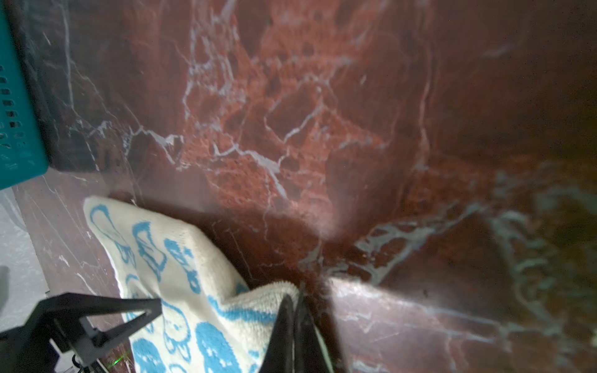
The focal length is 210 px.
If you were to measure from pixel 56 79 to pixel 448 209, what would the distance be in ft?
1.062

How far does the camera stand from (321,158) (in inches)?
3.56

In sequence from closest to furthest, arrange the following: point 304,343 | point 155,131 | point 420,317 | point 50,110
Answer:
point 304,343 < point 420,317 < point 155,131 < point 50,110

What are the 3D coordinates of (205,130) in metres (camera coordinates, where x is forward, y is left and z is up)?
(0.120, 0.049, 0.031)

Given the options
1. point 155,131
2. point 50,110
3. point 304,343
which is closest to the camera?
point 304,343

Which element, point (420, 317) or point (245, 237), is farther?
point (245, 237)

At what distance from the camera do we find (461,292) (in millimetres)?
77

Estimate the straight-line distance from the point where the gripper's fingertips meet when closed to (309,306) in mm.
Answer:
26

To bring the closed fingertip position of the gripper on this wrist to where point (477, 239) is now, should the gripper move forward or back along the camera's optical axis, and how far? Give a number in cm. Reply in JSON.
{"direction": "back", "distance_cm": 2.3}

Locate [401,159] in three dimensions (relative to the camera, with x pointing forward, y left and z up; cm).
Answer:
(7.6, -4.0, 0.9)

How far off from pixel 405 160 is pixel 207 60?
0.103m

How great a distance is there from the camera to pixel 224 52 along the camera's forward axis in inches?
3.98

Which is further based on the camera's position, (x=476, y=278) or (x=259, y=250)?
(x=259, y=250)

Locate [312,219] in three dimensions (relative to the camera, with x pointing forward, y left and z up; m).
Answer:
(0.100, -0.010, -0.014)

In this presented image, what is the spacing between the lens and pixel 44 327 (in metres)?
0.162

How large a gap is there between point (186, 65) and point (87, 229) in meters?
0.276

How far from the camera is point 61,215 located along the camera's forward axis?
30.8 cm

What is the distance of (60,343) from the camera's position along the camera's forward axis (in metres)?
0.175

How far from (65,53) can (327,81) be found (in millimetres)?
238

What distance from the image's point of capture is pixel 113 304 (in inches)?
7.24

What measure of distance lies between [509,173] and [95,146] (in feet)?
0.925

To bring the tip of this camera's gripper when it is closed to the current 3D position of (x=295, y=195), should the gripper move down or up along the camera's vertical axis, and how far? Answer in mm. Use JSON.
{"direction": "up", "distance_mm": 47}

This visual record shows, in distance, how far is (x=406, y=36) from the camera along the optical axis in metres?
0.067

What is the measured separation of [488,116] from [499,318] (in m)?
0.065

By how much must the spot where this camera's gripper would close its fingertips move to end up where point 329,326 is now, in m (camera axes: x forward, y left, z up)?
(0.018, -0.021, -0.019)

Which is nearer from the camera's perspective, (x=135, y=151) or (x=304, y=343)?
(x=304, y=343)

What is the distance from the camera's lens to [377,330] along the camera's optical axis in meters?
0.099
